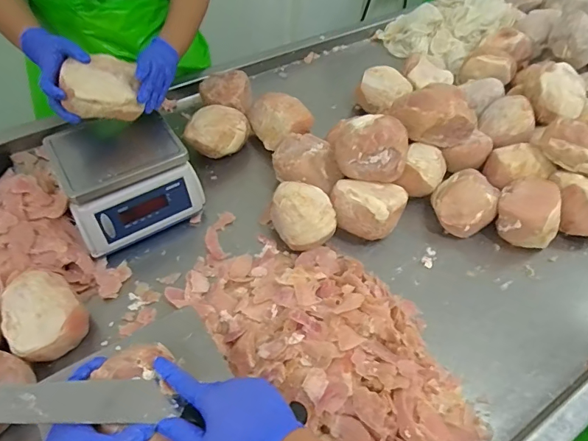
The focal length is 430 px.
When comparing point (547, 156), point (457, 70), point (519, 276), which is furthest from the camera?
point (457, 70)

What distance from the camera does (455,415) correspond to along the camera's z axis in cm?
62.0

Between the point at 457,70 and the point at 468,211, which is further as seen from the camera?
the point at 457,70

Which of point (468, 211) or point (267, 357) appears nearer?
point (267, 357)

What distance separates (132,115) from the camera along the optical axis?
0.73m

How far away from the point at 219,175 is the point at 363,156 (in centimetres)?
32.7

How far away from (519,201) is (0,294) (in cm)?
90.6

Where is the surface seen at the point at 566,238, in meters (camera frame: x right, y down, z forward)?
(0.542, 0.036, 0.861)

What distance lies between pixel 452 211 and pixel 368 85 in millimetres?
392

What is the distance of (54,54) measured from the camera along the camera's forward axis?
67.6cm

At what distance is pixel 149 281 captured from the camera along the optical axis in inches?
29.87

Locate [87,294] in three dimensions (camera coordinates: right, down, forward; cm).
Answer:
(-35.7, 12.7, 73.1)

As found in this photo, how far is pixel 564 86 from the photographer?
946 millimetres

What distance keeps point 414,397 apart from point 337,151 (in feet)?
1.51

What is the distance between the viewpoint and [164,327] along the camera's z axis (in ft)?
1.94

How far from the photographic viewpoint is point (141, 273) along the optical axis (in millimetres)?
788

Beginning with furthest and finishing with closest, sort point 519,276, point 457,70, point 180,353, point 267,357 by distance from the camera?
point 457,70
point 519,276
point 267,357
point 180,353

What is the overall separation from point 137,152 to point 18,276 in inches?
11.23

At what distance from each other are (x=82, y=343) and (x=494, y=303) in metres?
0.70

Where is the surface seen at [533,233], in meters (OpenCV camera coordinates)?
(0.441, 0.024, 0.794)

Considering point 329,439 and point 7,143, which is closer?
point 329,439

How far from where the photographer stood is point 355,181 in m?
0.83

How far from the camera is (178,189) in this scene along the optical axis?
78.1 centimetres
